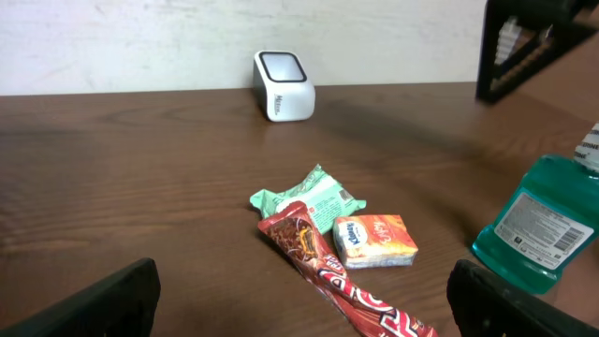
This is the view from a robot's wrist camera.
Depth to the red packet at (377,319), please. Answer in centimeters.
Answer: 24.1 centimeters
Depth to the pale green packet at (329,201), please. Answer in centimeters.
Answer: 33.3 centimeters
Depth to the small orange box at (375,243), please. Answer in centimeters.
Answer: 29.5 centimeters
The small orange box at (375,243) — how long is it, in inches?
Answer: 3.0 inches
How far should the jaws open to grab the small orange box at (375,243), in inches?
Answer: 2.1 inches
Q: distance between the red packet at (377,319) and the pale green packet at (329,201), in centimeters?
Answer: 12.8 centimeters
